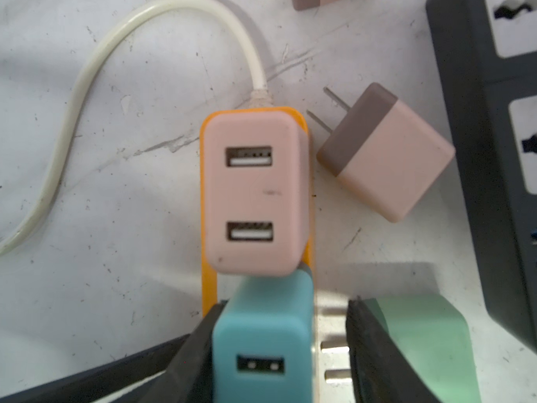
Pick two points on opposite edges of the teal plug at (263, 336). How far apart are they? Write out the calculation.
Real size ≈ 2.6 cm
Opposite edges: (212, 336), (313, 336)
Size in pixels = 313 − 212 = 101 px
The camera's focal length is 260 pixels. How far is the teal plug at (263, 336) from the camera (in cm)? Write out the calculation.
Distance from the camera = focal length × real size / size in pixels = 260 × 2.6 / 101 = 6.7 cm
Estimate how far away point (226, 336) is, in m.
0.07
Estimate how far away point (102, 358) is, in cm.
15.7
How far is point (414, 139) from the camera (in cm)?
10.2
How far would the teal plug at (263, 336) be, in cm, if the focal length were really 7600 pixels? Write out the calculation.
Distance from the camera = focal length × real size / size in pixels = 7600 × 2.6 / 101 = 195.6 cm
